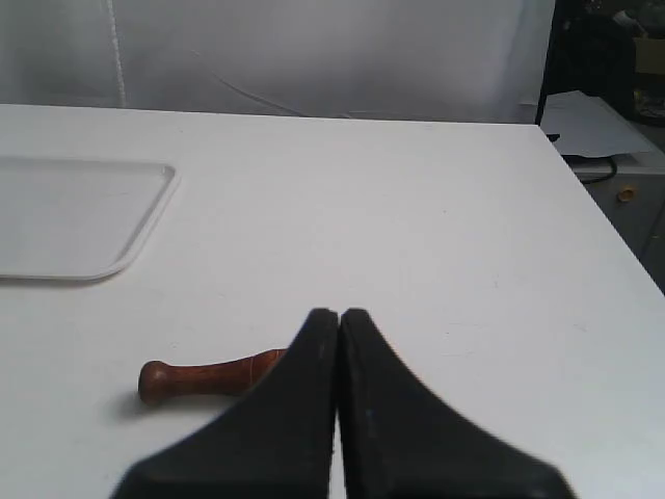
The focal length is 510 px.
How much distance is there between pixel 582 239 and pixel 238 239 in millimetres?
314

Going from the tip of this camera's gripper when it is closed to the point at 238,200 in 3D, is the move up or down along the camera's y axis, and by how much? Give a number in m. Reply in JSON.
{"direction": "up", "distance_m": 0.063}

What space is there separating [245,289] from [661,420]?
0.29m

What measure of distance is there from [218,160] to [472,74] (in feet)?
1.30

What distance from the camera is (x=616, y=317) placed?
0.39 meters

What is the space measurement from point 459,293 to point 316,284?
0.11 meters

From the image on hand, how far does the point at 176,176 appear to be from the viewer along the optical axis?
1.768 ft

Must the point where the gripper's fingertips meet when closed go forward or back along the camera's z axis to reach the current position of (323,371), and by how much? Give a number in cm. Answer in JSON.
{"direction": "back", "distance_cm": 3.4}

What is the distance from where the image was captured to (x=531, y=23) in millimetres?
702

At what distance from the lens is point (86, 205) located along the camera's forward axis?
1.616 ft

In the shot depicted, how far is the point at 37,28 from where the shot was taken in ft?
2.38

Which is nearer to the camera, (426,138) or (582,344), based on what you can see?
(582,344)

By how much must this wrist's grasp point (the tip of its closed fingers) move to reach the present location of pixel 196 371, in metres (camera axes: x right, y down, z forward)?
(-0.082, 0.051, 0.188)

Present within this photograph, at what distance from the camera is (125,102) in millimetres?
783

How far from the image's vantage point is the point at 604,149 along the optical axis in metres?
0.80

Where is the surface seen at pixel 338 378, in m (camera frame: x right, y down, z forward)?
(0.001, 0.029, 0.099)

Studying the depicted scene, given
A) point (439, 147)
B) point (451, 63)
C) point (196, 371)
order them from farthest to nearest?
point (451, 63) → point (439, 147) → point (196, 371)

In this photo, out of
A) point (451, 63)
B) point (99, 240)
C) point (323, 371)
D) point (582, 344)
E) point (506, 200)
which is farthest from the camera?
point (451, 63)

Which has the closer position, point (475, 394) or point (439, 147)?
point (475, 394)

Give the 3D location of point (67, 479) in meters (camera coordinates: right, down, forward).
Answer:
(-0.141, 0.133, 0.275)

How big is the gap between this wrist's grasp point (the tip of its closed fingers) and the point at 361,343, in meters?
0.03

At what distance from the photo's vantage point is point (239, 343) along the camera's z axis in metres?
0.36

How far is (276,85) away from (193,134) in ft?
0.61

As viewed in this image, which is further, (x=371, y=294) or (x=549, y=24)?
(x=549, y=24)

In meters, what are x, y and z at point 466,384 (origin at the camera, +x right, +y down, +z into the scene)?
(0.088, 0.100, 0.335)

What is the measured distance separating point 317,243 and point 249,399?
37.9cm

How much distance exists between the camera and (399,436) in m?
0.07
